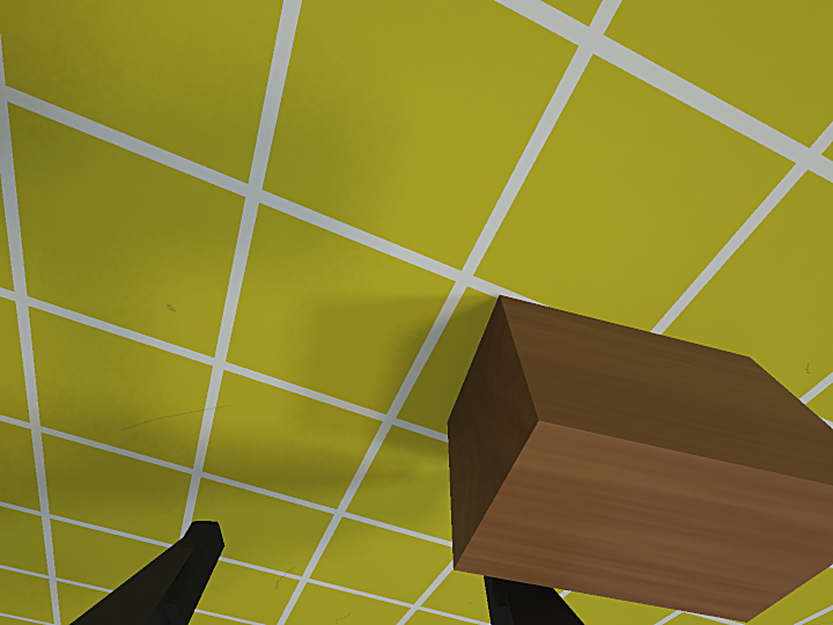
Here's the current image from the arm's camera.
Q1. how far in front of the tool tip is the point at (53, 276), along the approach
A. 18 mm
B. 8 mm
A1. A

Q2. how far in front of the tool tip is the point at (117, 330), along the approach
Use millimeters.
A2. 19 mm

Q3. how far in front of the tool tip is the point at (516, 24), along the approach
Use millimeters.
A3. 10 mm

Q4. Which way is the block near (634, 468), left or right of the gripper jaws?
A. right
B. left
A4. A

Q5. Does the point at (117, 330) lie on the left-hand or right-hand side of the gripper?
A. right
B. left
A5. B

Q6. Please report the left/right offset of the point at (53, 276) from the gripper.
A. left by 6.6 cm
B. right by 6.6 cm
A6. A

